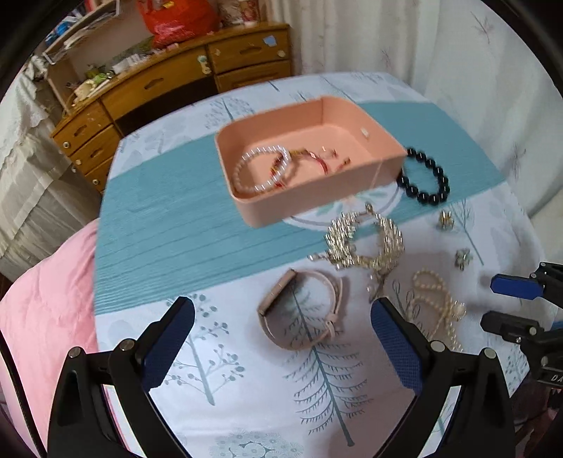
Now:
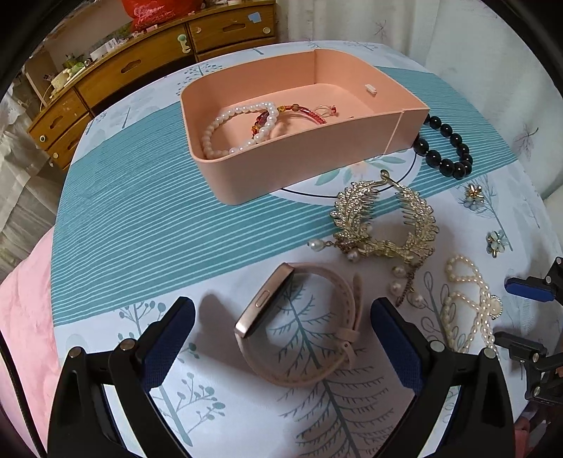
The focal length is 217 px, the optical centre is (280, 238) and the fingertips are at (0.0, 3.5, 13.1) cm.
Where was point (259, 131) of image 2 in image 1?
[276, 173]
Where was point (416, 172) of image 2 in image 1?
[396, 203]
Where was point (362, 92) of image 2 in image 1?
[359, 134]
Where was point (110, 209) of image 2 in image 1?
[154, 223]
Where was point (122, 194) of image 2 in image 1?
[165, 213]
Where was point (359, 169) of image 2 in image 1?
[349, 203]
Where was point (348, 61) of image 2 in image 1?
[348, 108]
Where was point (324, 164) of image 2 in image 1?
[322, 200]
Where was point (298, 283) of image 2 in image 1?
[300, 282]
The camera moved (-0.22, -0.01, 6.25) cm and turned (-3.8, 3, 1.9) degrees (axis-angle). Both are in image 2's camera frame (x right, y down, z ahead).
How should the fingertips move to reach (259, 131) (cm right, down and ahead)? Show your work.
Match in image 1: (276, 173)
Lens distortion: too large to triangulate
Depth by eye ≈ 14.9 cm
Right of the camera ≈ -1.6 cm
Down from the camera ≈ -8.1 cm
From the fingertips = (right, down, depth) − fingertips = (-1.6, -8.1, 14.9) − (0.0, 3.5, 13.1) = (-1.6, -11.6, 1.8) cm
Would the fingertips close on that exact spot? no
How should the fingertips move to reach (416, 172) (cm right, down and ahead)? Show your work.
Match in image 1: (396, 203)
Lens distortion: too large to triangulate
Depth by eye ≈ 15.2 cm
Right of the camera ≈ 11.5 cm
Down from the camera ≈ -5.6 cm
From the fingertips = (right, down, depth) − fingertips = (11.5, -5.6, 15.2) − (0.0, 3.5, 13.1) = (11.5, -9.1, 2.1) cm
Would the fingertips close on that exact spot? no
